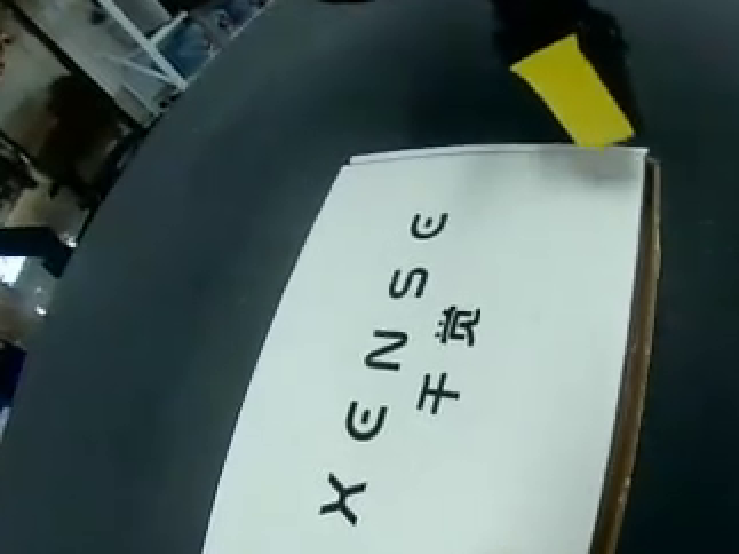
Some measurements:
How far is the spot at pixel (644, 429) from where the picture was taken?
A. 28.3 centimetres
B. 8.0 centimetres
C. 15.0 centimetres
C
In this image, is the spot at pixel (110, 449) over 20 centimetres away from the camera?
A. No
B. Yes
B
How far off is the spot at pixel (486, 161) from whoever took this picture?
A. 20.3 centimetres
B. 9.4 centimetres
A
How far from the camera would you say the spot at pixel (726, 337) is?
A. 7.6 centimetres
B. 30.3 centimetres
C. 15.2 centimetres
C
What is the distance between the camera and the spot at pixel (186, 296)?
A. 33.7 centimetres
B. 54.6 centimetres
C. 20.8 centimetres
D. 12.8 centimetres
A
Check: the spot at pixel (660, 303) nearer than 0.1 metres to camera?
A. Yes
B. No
B
